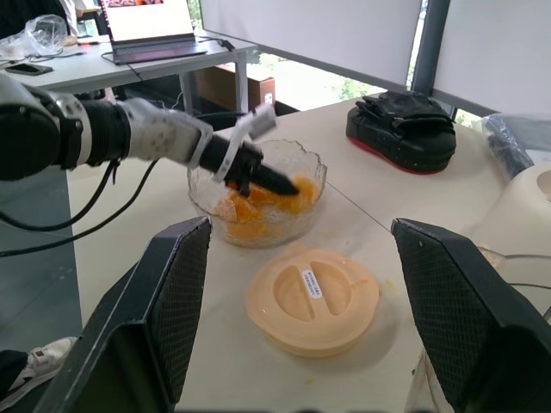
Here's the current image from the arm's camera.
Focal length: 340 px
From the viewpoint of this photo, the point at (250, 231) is 42.3 centimetres away.
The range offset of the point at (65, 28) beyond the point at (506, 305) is 124.1 centimetres.
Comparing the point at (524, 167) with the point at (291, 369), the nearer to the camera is the point at (291, 369).
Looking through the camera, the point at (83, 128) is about 29.4 centimetres away.
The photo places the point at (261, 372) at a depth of 30.4 centimetres.
